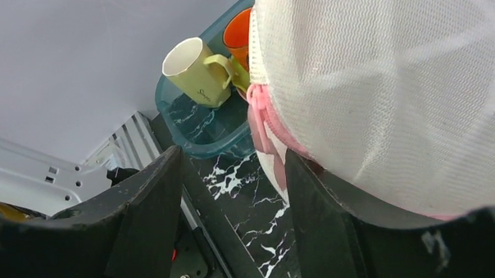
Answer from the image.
### how much further does the gripper need to advance to be level with the beige cup at x=202, y=74
29.3cm

### right shift needed to reach the beige cup at x=202, y=74?
nope

### How far is the orange mug at x=237, y=30 in front of your fingers, counting only the direction they point?
34.3cm

